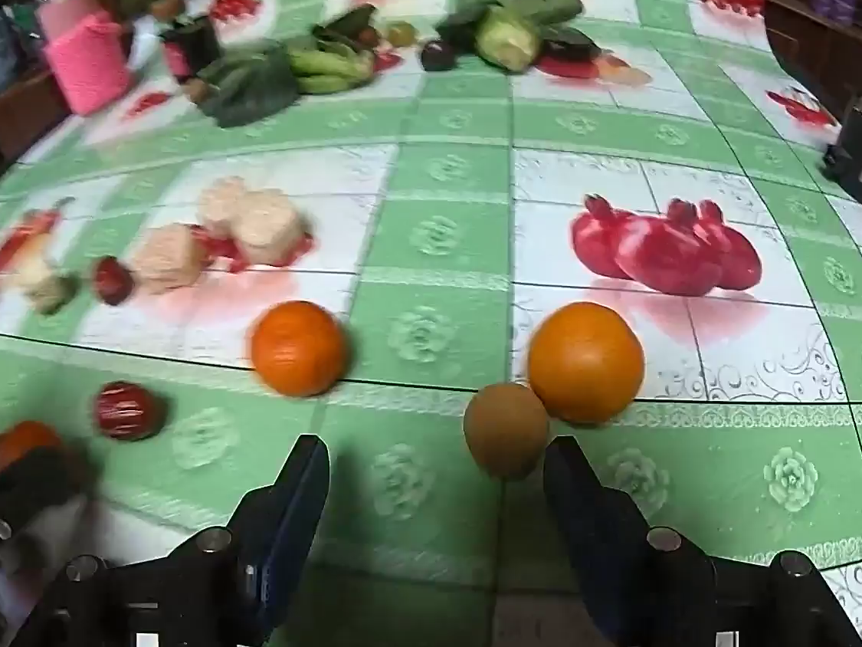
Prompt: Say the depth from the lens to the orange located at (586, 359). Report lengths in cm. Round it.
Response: 12cm

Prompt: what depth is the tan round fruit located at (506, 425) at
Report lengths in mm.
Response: 118mm

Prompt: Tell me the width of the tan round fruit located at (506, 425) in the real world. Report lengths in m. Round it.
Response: 0.02m

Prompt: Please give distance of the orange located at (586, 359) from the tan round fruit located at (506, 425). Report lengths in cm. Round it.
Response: 3cm

